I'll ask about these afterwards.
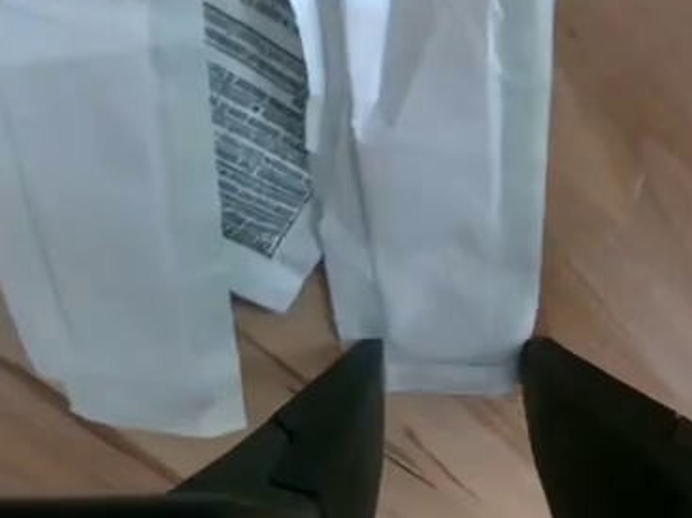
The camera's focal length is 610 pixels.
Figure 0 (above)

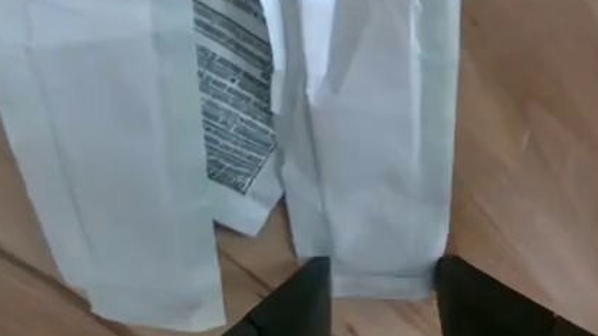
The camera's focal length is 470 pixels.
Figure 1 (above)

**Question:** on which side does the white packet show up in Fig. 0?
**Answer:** Left.

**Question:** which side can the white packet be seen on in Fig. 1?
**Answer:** Left.

